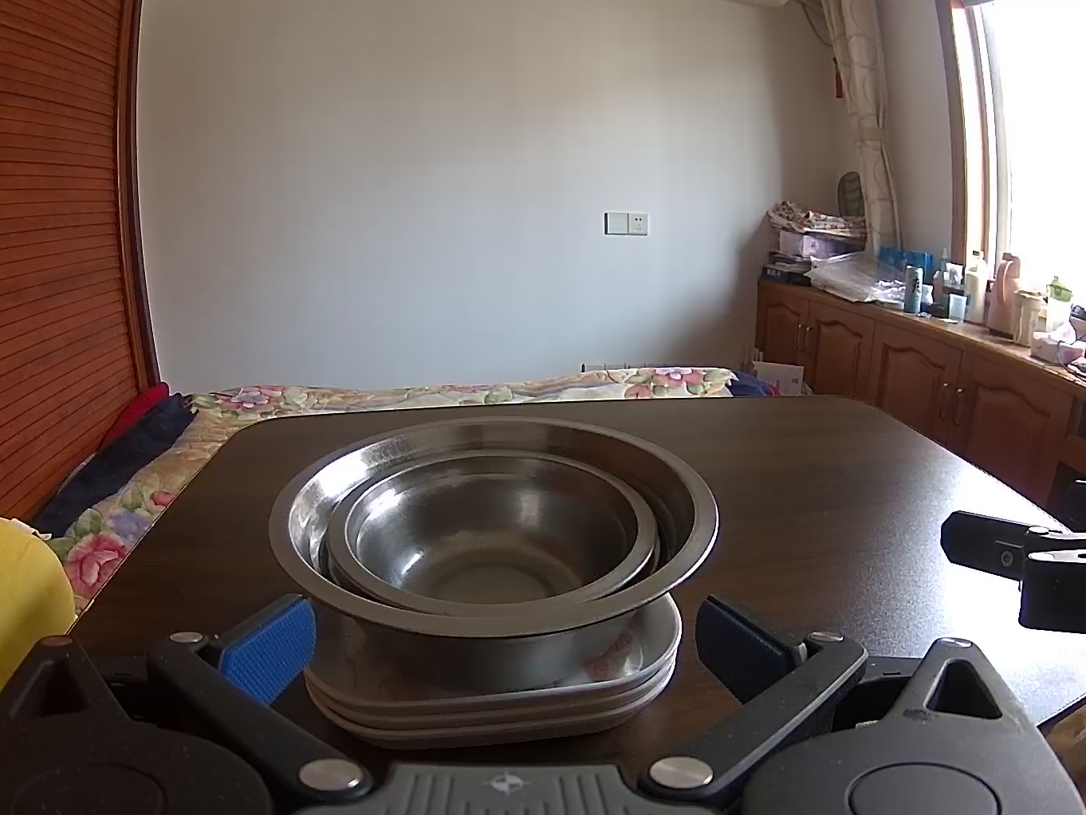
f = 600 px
### To get to the large bowl at (x=672, y=500) in this view, which way must the small bowl at (x=489, y=539) slide, left or right?
Right

### Please say whether the large bowl at (x=672, y=500) is too wide for gripper fingers that open to 8 cm.
Yes

